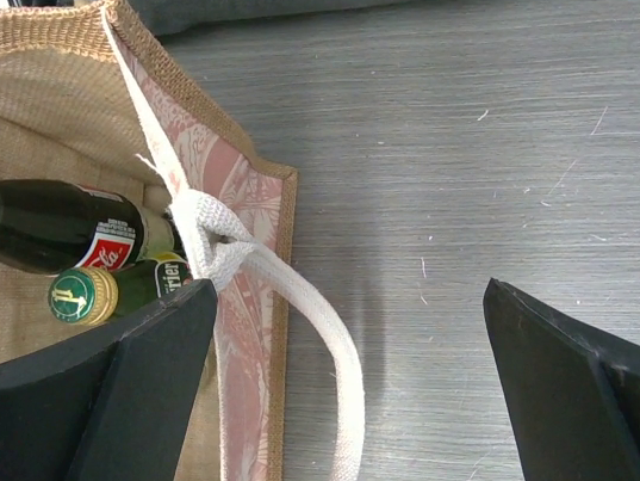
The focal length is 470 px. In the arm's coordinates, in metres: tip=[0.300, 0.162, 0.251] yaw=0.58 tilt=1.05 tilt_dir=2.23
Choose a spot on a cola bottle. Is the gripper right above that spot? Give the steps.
Cola bottle: at (42, 227)
Going straight down, the gripper lands at: (393, 306)
Offset right in the image: about -0.167 m
Offset up in the image: about 0.037 m
Image right, in the arm's axes = (cos(yaw), sin(yaw)) = (cos(0.58), sin(0.58)) = (0.836, 0.548)
Image up, in the arm's axes = (-sin(yaw), cos(yaw)) = (-0.548, 0.836)
Move = offset right * image right + offset up * image up = -0.167 * (0.836, 0.548) + 0.037 * (-0.548, 0.836) = (-0.160, -0.061) m
Target = tip + move = (0.300, 0.162) + (-0.160, -0.061) = (0.140, 0.101) m
Length of the move = sqrt((-0.160)^2 + (-0.061)^2) = 0.171 m
Lined up (within 0.02 m)? 0.171 >= 0.02, so no
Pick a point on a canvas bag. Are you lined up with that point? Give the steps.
Canvas bag: at (87, 104)
Going straight down, the gripper lands at: (393, 306)
Offset right in the image: about -0.156 m
Offset up in the image: about 0.106 m
Image right, in the arm's axes = (cos(yaw), sin(yaw)) = (cos(0.58), sin(0.58)) = (0.836, 0.548)
Image up, in the arm's axes = (-sin(yaw), cos(yaw)) = (-0.548, 0.836)
Move = offset right * image right + offset up * image up = -0.156 * (0.836, 0.548) + 0.106 * (-0.548, 0.836) = (-0.189, 0.003) m
Target = tip + move = (0.300, 0.162) + (-0.189, 0.003) = (0.111, 0.165) m
Length of the move = sqrt((-0.189)^2 + 0.003^2) = 0.189 m
Lined up (within 0.02 m)? 0.189 >= 0.02, so no
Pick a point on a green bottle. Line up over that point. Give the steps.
Green bottle: at (87, 296)
Going straight down, the gripper lands at: (393, 306)
Offset right in the image: about -0.130 m
Offset up in the image: about 0.001 m
Image right, in the arm's axes = (cos(yaw), sin(yaw)) = (cos(0.58), sin(0.58)) = (0.836, 0.548)
Image up, in the arm's axes = (-sin(yaw), cos(yaw)) = (-0.548, 0.836)
Move = offset right * image right + offset up * image up = -0.130 * (0.836, 0.548) + 0.001 * (-0.548, 0.836) = (-0.109, -0.070) m
Target = tip + move = (0.300, 0.162) + (-0.109, -0.070) = (0.191, 0.092) m
Length of the move = sqrt((-0.109)^2 + (-0.070)^2) = 0.130 m
Lined up before moving (within 0.02 m)? 0.130 >= 0.02, so no
